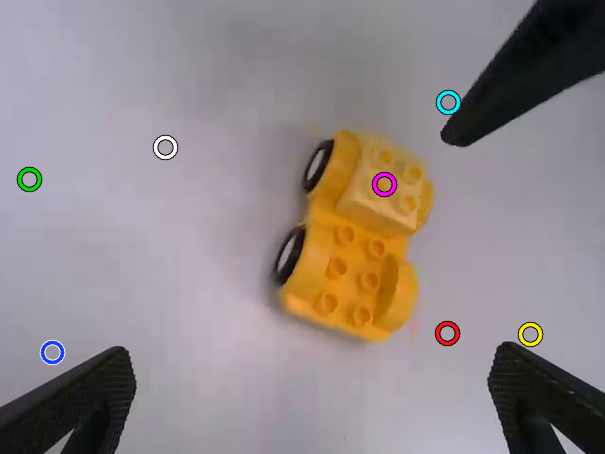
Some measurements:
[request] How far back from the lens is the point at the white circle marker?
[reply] Approx. 168 millimeters.
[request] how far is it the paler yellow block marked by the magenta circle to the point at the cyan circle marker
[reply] Approx. 130 millimeters.
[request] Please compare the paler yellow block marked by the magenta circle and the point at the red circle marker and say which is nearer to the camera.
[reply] The paler yellow block marked by the magenta circle.
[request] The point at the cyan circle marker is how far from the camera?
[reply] Approx. 247 millimeters.
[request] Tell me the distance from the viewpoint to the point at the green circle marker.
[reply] Approx. 144 millimeters.
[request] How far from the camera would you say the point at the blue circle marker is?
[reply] Approx. 131 millimeters.
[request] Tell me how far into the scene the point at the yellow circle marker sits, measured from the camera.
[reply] Approx. 212 millimeters.
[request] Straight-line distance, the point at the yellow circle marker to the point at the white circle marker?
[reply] Approx. 222 millimeters.
